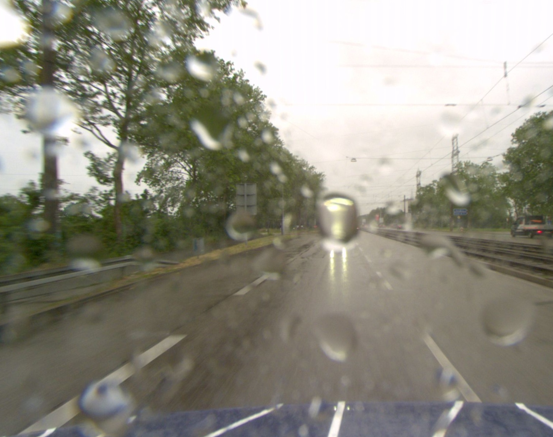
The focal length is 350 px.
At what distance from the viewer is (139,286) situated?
10.7 m

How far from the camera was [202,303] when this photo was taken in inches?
319

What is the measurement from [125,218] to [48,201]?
20.1ft

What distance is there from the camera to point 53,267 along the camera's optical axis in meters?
13.8

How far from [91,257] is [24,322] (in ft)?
33.5

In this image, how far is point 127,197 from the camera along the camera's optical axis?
68.8ft

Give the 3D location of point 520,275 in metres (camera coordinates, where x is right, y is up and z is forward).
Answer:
(6.26, -1.44, 7.84)

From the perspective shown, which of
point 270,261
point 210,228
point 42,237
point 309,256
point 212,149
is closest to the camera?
point 42,237

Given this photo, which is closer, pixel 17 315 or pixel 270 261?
pixel 17 315

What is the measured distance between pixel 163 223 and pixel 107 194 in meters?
6.55

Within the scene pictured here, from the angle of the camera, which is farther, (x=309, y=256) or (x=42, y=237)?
(x=309, y=256)

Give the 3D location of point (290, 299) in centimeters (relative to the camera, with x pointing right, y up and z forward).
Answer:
(41, -184, 789)

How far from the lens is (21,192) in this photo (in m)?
15.9

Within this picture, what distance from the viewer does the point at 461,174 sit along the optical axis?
65193 mm

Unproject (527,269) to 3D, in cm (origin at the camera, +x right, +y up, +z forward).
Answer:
(745, -151, 901)

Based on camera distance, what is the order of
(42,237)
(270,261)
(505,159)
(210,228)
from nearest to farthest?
1. (42,237)
2. (270,261)
3. (210,228)
4. (505,159)

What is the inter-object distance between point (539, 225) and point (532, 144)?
61.6 ft

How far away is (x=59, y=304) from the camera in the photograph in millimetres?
8646

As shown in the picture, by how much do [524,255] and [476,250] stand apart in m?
4.14

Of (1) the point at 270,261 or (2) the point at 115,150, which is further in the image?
(2) the point at 115,150

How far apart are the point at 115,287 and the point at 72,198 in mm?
7135

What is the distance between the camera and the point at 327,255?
706 inches

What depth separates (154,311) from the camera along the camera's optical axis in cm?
762
